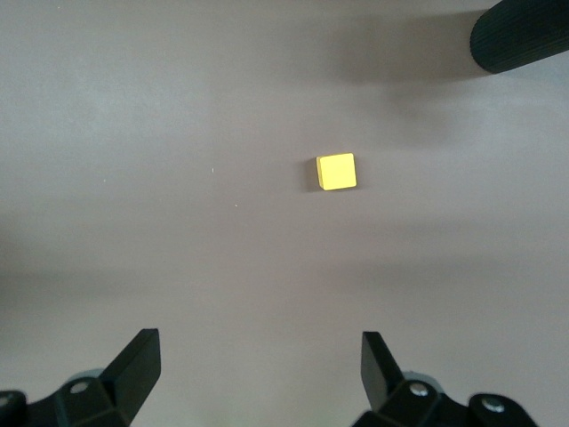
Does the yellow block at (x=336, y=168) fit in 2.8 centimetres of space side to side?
No

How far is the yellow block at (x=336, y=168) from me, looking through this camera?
50.9 centimetres

